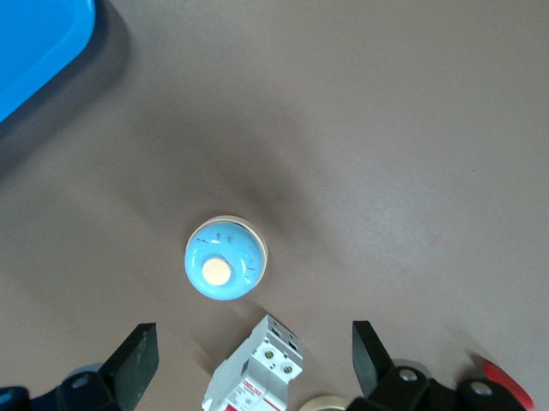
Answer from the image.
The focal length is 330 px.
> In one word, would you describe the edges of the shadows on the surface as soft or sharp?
Soft
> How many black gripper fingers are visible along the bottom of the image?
Two gripper fingers
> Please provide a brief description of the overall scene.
A plain greyish-beige surface holds a round blue object with a pale central knob and, below it, a white circuit breaker. Part of a bright blue object with a rounded corner is visible at the upper left. Black gripper fingers extend into view along the bottom edge, and part of a red object appears at the lower right.
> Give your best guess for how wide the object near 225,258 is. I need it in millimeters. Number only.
58
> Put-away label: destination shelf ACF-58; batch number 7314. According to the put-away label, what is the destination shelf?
Shelf ACF-58
